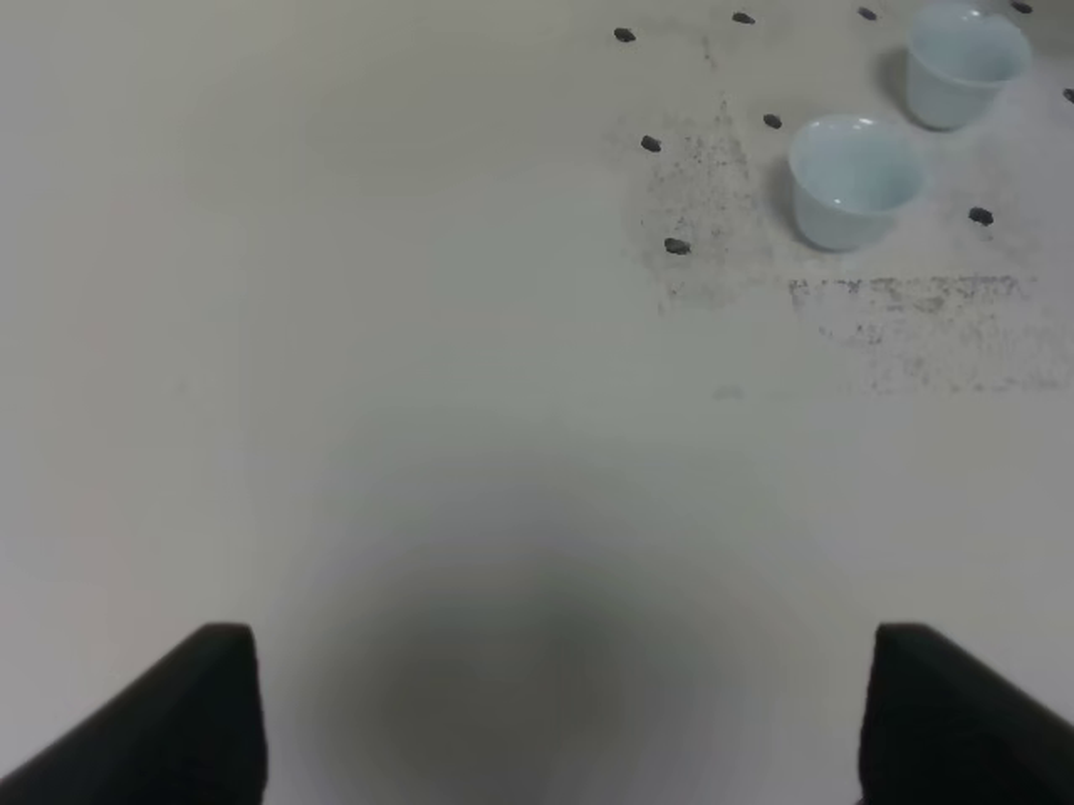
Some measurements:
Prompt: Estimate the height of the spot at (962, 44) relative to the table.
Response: 3.1 centimeters

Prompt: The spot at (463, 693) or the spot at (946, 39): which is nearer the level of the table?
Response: The spot at (463, 693)

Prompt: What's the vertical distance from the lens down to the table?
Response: 31.4 centimeters

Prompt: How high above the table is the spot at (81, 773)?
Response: 22.4 centimeters

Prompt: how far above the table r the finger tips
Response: 19.5 centimeters

